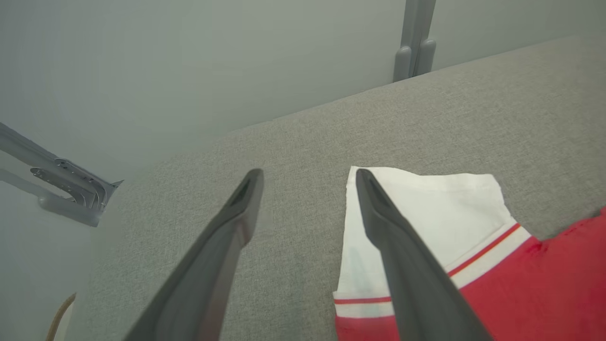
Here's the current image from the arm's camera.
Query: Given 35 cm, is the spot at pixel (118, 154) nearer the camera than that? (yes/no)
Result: No.
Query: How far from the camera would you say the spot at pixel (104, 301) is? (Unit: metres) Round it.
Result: Roughly 0.23 m.
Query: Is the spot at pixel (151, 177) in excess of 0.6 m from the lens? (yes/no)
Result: No.
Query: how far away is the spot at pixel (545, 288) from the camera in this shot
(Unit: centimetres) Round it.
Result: Roughly 15 cm.
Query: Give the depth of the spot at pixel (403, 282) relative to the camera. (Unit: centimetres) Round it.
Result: Roughly 6 cm.
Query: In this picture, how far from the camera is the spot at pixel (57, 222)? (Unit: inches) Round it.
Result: Roughly 21 in.
